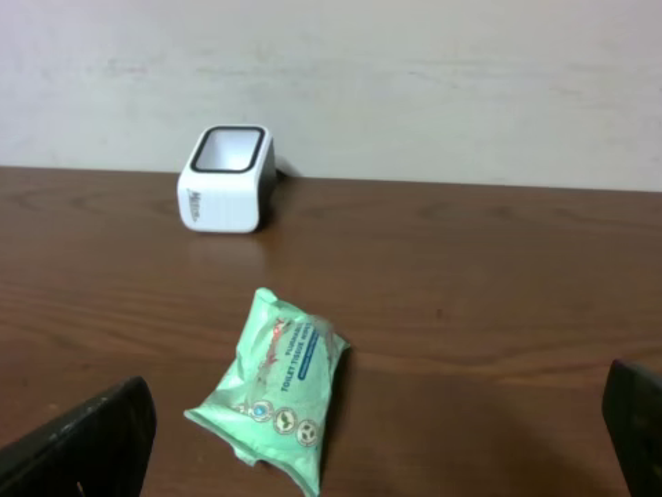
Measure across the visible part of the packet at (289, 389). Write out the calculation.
Real span ≈ 10.1 cm
Edges: (246, 463), (329, 323)
Apparent span = sqrt((329 - 246)^2 + (463 - 323)^2) = 163 px
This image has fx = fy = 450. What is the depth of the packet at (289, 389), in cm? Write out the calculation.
Depth = focal length * real span / apparent span = 450 * 10.1 / 163 = 27.9 cm
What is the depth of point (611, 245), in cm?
45.3
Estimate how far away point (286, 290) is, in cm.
39.7
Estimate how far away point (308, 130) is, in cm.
57.6
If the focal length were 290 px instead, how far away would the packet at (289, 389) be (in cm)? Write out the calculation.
Depth = focal length * real span / apparent span = 290 * 10.1 / 163 = 18.0 cm
